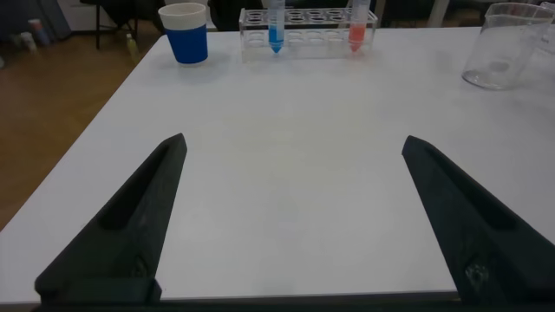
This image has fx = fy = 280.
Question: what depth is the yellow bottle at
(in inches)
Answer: 84.0

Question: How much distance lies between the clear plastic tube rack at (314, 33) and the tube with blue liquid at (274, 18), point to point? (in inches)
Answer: 4.9

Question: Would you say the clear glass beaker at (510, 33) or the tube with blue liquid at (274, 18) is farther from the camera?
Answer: tube with blue liquid

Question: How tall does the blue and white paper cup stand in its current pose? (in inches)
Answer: 3.5

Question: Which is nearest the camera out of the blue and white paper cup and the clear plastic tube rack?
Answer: blue and white paper cup

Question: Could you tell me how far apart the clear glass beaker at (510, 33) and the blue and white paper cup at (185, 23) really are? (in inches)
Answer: 18.5

